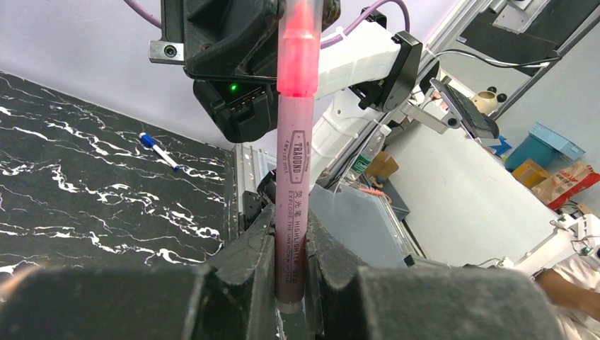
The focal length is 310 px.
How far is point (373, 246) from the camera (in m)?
0.834
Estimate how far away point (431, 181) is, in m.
2.578
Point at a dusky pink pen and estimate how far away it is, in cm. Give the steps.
Position in the image: (292, 205)
Opposite edges: (276, 151), (310, 152)
Span in the image = sqrt((310 - 276)^2 + (152 - 151)^2) = 34 px
Actual span: about 1.1 cm
Depth = focal length * actual span / span in the image = 310 * 1.1 / 34 = 10.0 cm
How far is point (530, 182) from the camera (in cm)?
204.8
